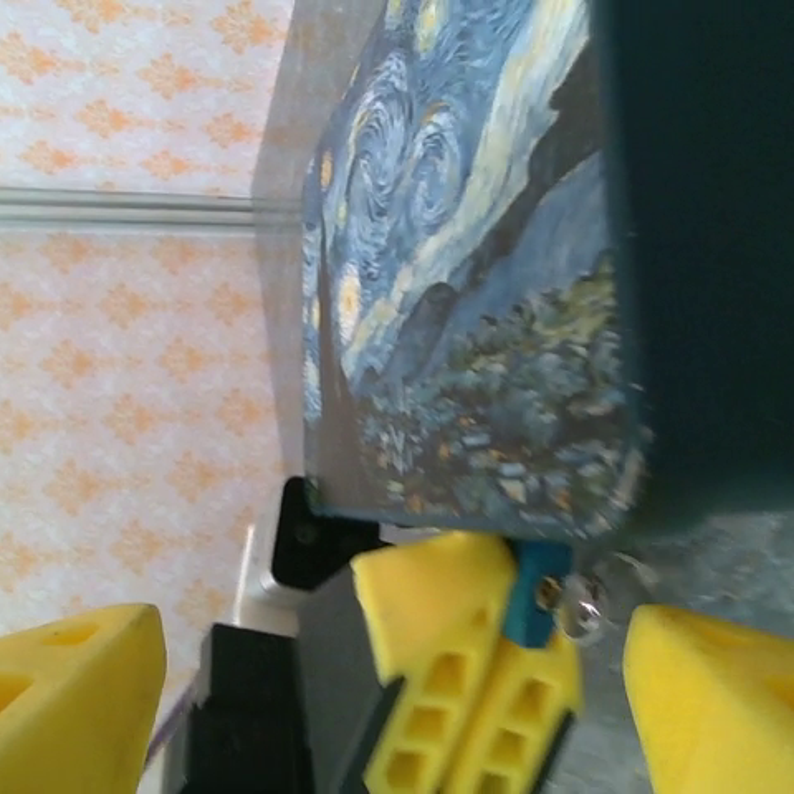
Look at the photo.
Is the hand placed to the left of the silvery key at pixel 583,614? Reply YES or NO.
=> YES
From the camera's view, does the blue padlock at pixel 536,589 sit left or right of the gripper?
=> Right
